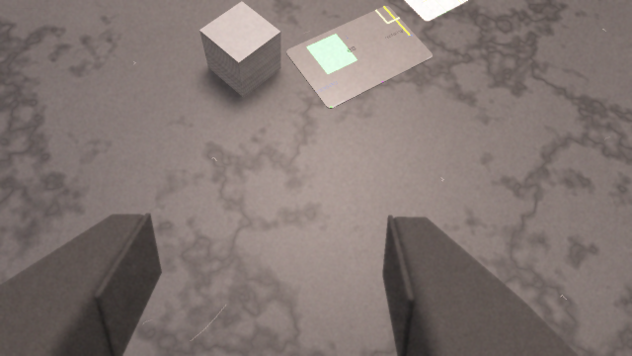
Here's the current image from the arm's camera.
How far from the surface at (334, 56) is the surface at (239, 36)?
approximately 7 centimeters
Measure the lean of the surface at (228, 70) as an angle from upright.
approximately 0°
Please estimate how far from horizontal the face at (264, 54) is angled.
approximately 90°
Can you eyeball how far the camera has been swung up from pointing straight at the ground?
approximately 26°
